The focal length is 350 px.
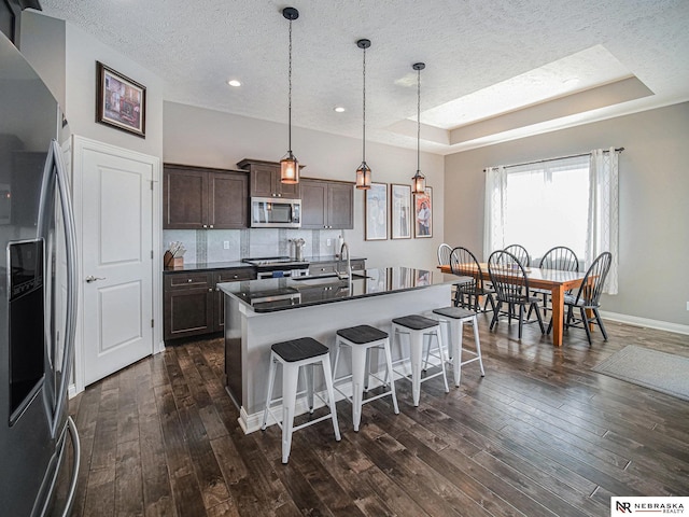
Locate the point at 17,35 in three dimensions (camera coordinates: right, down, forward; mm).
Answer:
(-1578, -1079, 1670)

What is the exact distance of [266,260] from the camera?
16.1ft

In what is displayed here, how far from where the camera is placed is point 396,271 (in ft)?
12.2

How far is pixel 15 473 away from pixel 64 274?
0.72 meters

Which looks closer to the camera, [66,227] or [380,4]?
[66,227]

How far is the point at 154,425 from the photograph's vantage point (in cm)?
241

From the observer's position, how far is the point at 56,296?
50.8 inches

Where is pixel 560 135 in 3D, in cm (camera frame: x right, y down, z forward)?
(350, -200, 560)

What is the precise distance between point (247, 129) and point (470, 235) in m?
4.72

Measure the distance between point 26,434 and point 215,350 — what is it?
293 cm

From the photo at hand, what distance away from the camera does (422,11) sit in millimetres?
2654

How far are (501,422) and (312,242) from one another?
3.89 m

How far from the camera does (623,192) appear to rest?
4.93m

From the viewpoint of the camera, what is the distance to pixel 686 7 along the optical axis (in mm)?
2562

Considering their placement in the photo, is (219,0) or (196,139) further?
(196,139)

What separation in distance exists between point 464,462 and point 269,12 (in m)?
3.42

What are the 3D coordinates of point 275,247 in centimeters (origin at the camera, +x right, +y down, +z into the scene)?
(-105, -17, 522)

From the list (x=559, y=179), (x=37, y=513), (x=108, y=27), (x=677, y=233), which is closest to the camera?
(x=37, y=513)

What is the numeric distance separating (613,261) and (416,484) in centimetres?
488

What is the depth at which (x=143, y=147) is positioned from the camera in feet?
11.8

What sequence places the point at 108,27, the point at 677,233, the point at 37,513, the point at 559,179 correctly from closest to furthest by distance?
the point at 37,513, the point at 108,27, the point at 677,233, the point at 559,179

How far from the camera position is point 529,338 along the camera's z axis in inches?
171

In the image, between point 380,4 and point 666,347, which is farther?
point 666,347
